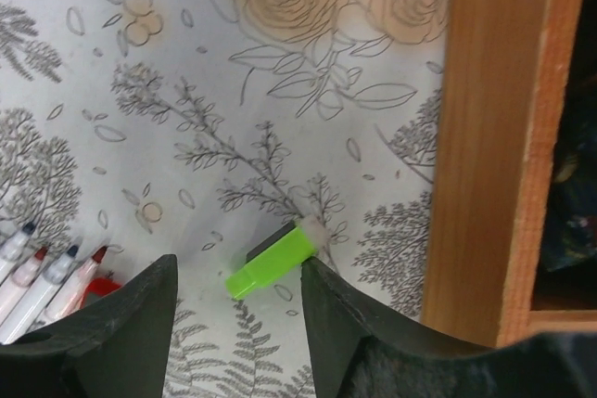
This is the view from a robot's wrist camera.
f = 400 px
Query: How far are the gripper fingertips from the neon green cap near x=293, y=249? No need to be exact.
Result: about 2 centimeters
